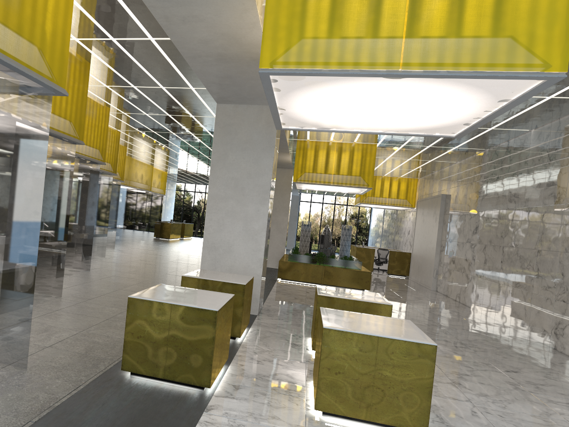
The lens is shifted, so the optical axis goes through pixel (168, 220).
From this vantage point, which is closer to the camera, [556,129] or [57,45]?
[57,45]

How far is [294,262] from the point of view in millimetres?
19858

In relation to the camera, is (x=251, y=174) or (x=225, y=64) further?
(x=251, y=174)

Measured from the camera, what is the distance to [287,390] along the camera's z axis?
682cm

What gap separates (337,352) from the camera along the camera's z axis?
231 inches

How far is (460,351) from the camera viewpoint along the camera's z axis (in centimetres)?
1037

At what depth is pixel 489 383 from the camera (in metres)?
8.20

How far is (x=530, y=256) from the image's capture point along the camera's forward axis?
13346 mm

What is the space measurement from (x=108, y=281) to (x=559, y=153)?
13.0m

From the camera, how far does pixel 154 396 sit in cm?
610

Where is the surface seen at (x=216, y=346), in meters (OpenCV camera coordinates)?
(0.64, 1.71, 6.47)

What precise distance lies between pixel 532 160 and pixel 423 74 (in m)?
11.8

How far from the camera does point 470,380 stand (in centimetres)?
829

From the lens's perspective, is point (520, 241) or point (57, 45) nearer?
point (57, 45)

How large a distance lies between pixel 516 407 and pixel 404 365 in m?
2.97

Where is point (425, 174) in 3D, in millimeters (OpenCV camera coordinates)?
(14131, -2522, 26094)

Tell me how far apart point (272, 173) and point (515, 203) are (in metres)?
8.49

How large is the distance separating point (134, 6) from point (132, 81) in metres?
4.87

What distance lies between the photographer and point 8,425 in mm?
4922

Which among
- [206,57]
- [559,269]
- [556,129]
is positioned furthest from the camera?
[556,129]

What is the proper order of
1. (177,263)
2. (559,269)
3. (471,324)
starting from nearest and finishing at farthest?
(559,269)
(471,324)
(177,263)

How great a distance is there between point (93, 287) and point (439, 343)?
8979 millimetres

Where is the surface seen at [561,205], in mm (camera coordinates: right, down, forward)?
(9932, -373, 12006)
